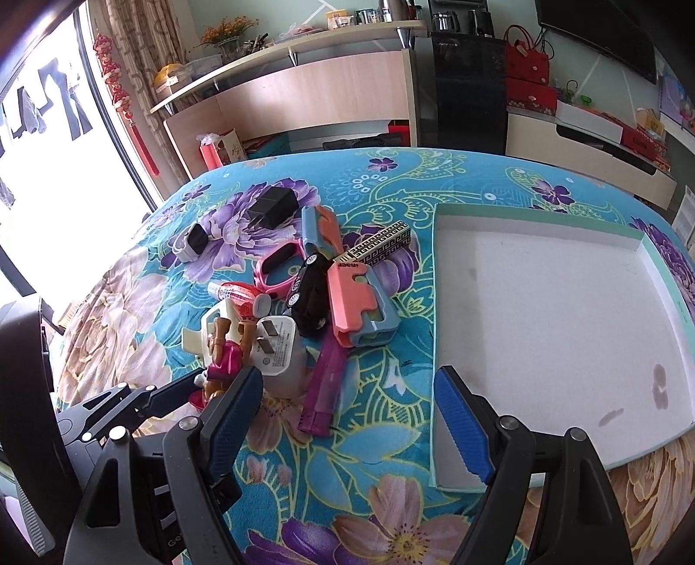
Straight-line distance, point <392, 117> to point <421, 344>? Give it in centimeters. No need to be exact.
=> 140 cm
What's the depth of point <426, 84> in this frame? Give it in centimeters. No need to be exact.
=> 98 cm
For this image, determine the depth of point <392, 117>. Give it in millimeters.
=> 1147 mm
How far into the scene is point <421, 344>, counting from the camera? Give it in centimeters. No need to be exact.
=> 18 cm
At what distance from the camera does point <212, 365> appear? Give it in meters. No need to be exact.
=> 0.13 m
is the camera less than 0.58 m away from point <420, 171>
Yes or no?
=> Yes
